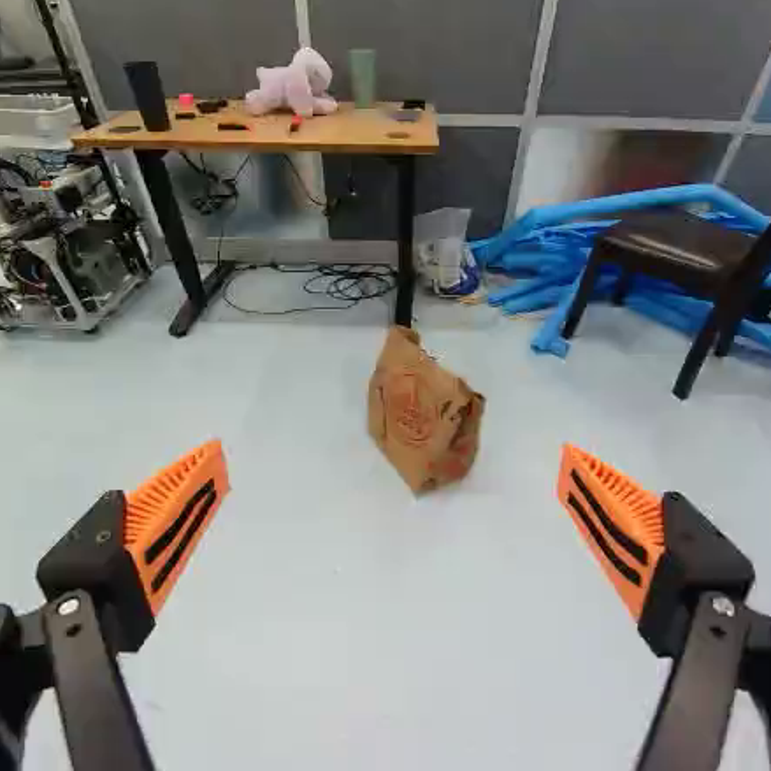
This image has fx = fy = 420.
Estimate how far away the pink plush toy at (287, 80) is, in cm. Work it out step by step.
Real size ≈ 23.9 cm
Edges: (257, 80), (331, 80)
Size in pixels = 331 - 257 = 74 px
Distance = focal length × real size / size in pixels = 420 × 23.9 / 74 = 135.6 cm
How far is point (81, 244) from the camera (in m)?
1.536
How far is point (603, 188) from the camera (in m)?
1.794
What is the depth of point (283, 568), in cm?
98.2
